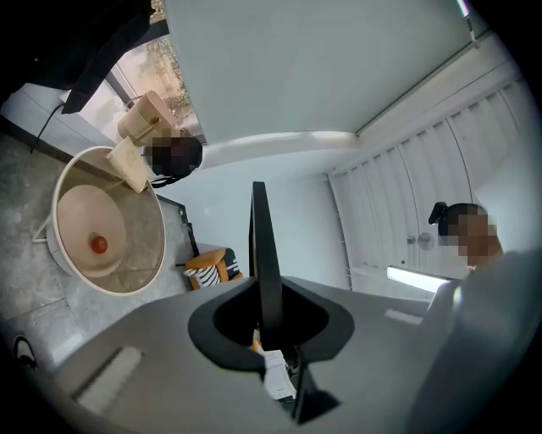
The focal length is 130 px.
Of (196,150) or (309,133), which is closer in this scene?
(196,150)

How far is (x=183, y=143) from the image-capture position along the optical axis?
656 millimetres

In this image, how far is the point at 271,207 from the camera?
6.946 ft

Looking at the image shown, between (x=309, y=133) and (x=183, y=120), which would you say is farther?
(x=309, y=133)

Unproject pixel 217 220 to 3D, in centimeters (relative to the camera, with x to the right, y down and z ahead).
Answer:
(-83.9, 9.3, 193.5)

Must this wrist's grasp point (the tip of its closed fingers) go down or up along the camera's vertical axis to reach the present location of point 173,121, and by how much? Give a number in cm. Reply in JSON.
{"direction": "up", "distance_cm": 60.0}

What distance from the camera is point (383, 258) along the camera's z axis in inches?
65.81

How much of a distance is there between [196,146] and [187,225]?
4.892 ft

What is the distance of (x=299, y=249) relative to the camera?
2.171m

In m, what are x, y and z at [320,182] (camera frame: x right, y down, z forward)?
(0.972, -0.626, 2.340)

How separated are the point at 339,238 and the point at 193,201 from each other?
2.681 metres

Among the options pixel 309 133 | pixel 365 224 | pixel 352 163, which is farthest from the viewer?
pixel 365 224

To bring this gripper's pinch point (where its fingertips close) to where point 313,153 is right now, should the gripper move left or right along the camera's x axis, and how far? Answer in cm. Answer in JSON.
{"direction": "right", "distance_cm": 45.5}

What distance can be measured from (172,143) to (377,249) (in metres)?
2.885

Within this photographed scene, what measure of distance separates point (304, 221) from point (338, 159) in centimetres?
115.0

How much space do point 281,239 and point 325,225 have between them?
90.1cm

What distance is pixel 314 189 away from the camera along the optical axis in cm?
230.1

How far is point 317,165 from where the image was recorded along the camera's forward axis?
5.629 feet

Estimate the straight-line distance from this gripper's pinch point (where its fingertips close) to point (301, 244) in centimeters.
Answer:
219.6

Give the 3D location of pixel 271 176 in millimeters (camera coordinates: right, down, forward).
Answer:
(16, -527, 1717)

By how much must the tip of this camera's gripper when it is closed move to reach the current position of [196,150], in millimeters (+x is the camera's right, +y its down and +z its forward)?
(-503, -490, 632)

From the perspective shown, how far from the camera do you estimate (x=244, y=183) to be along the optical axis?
5.512 feet

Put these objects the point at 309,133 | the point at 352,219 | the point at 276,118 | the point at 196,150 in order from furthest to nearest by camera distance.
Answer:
the point at 352,219, the point at 309,133, the point at 276,118, the point at 196,150

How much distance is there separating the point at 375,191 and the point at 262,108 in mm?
1915

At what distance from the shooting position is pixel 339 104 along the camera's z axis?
79.9 centimetres

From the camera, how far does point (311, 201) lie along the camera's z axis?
2.270 metres

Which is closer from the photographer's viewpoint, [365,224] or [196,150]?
[196,150]
